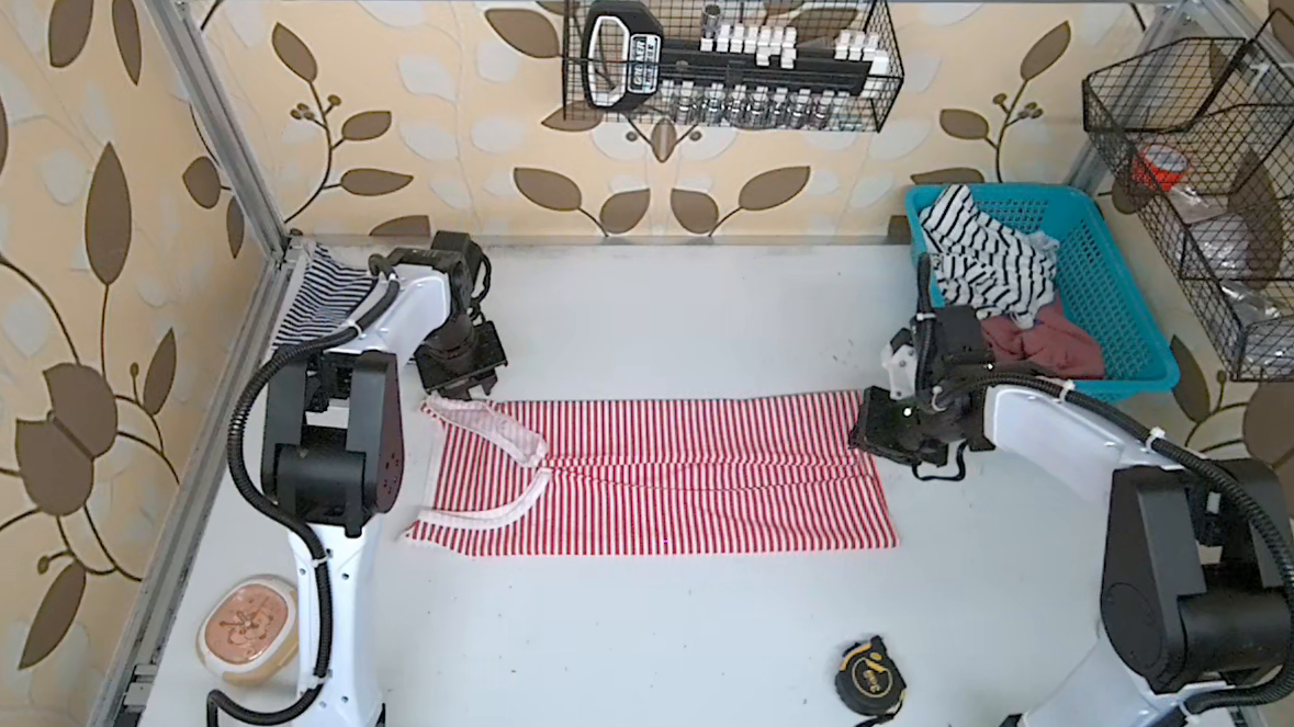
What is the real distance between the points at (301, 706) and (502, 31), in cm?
76.0
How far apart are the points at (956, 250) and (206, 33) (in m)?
1.031
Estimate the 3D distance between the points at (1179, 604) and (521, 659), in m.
0.601
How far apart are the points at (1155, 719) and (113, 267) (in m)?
1.035
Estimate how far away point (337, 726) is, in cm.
64.7
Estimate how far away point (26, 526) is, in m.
0.755
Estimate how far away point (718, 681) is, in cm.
83.5
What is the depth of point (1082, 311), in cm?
110.5
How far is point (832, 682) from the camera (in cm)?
82.8
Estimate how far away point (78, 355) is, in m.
0.825
